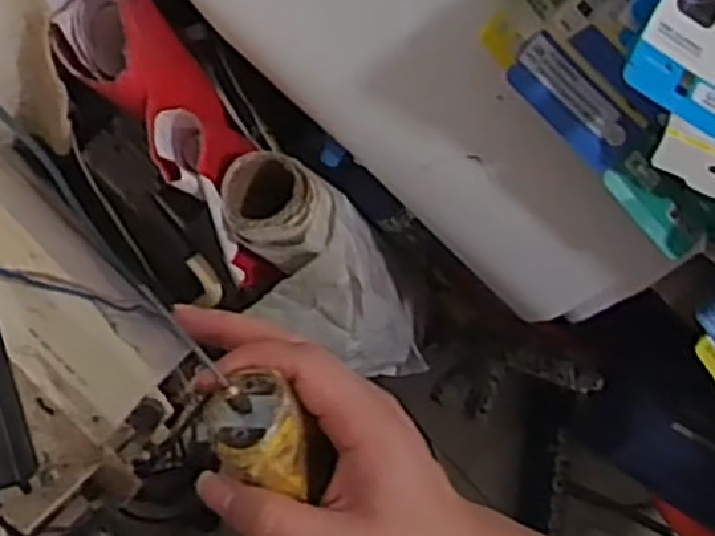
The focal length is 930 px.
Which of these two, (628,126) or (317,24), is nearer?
(628,126)

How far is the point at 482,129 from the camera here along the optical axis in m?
0.906

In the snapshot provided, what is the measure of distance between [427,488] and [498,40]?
538mm

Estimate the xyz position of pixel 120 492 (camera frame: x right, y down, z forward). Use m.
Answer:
(-0.131, 0.124, 0.506)

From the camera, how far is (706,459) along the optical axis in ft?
3.520

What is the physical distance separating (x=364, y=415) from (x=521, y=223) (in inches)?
23.39

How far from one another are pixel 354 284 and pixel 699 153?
414 millimetres

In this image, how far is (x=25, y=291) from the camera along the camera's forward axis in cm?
53.2

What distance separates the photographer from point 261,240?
96.4 cm

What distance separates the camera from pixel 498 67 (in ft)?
2.826

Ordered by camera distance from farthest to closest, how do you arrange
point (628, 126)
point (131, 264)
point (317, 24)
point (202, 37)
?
point (131, 264) → point (202, 37) → point (317, 24) → point (628, 126)

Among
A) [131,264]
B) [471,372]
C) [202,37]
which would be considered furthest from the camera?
[471,372]

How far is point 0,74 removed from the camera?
0.950m

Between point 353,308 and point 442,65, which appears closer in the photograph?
point 442,65

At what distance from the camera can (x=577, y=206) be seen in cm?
88.1

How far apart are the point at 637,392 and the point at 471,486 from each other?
1.684ft

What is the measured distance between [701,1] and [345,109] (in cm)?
36.6

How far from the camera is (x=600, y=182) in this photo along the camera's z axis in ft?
2.757

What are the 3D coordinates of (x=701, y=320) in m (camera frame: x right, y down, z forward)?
(0.344, 0.053, 0.944)

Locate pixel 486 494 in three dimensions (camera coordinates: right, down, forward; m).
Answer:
(0.217, 0.383, 1.576)

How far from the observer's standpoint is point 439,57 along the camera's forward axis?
0.895 meters

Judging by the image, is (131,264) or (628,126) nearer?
(628,126)

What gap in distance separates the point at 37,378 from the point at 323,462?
0.149m
